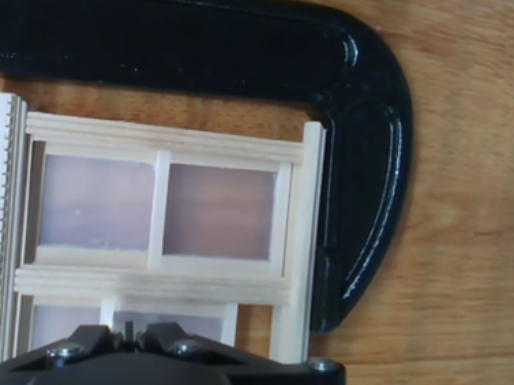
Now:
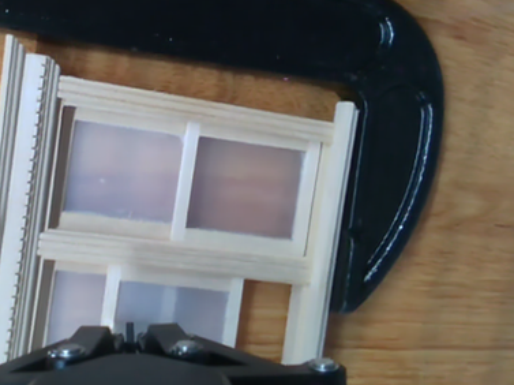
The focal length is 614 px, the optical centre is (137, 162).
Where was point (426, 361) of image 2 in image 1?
[412, 373]
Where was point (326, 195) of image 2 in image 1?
[300, 215]
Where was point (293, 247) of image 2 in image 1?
[271, 268]
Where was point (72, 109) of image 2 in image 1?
[42, 144]
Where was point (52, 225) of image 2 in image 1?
[28, 261]
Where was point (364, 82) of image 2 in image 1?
[331, 101]
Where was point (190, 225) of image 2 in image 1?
[166, 252]
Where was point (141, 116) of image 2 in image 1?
[111, 147]
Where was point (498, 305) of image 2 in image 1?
[481, 313]
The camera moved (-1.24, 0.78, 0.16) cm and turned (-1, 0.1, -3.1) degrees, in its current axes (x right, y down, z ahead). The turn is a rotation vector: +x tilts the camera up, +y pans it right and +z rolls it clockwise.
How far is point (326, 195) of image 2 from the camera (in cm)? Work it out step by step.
Same point in image 1: (300, 215)
Lens distortion: small
Corrected for the turn = (300, 215) rotated by (1, -0.1, 3.1) degrees = (296, 213)
Parallax in x = 296 - 326 = -30 px
Pixels from centre = 296 - 137 = 159 px
Depth = (focal length * move right - pixels from centre * move ahead) / parallax = (614 * (-1.24) - 159 * 0.16) / (-30) = (-761.36 - 25.44) / (-30) = -786.8 / (-30) = 26.2 cm
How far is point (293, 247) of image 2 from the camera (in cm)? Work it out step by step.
Same point in image 1: (271, 268)
Lens distortion: small
Corrected for the turn = (271, 268) rotated by (1, -0.1, 3.1) degrees = (264, 264)
Parallax in x = 264 - 293 = -29 px
Pixels from centre = 264 - 137 = 127 px
Depth = (focal length * move right - pixels from centre * move ahead) / parallax = (614 * (-1.24) - 127 * 0.16) / (-29) = (-761.36 - 20.32) / (-29) = -781.68 / (-29) = 27.0 cm
